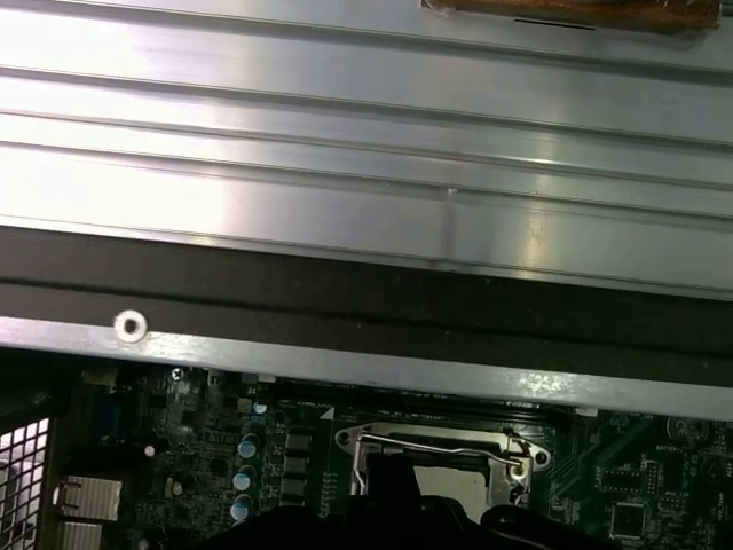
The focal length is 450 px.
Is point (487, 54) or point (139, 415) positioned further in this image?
point (487, 54)

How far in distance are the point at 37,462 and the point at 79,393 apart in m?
0.029

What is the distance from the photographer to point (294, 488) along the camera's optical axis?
0.677ft

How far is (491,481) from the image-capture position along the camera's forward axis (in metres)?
0.206

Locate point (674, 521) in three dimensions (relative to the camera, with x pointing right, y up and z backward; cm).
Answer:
(14.7, -11.5, -21.4)

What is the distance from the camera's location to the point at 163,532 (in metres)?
0.210

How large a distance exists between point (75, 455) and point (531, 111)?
27.7 cm

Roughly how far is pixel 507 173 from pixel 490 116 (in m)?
0.032

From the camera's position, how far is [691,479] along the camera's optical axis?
21.5 centimetres

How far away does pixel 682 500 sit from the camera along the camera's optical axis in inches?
8.46

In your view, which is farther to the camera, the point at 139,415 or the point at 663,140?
the point at 663,140

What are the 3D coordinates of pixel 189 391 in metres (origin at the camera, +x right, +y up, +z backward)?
(-0.084, -0.053, -0.214)

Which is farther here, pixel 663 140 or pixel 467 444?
pixel 663 140

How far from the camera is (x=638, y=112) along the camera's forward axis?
246 mm

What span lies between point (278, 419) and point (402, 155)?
0.493 feet

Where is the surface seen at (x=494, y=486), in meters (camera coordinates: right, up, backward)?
(0.058, -0.094, -0.206)

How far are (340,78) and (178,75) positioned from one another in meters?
0.086

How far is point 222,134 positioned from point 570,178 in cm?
19.0

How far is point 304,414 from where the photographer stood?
21.4 centimetres

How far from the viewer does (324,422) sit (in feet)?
0.703

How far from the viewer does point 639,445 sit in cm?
21.6
